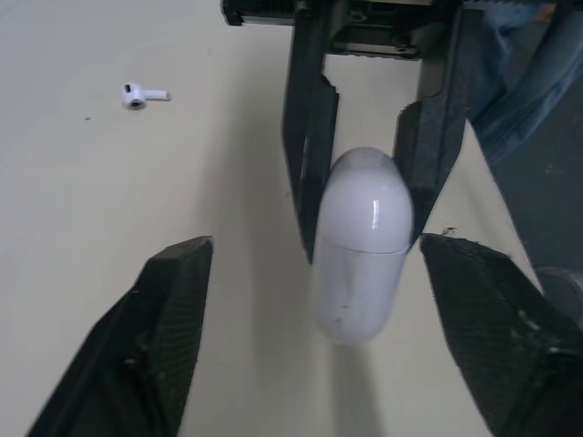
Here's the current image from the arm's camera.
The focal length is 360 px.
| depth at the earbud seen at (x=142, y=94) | 231 mm |
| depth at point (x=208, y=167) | 214 mm |
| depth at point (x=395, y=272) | 85 mm |
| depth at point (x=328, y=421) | 132 mm |
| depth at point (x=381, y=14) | 111 mm |
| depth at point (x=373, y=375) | 142 mm |
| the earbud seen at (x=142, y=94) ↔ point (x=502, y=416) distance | 243 mm |
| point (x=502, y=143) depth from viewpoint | 860 mm |
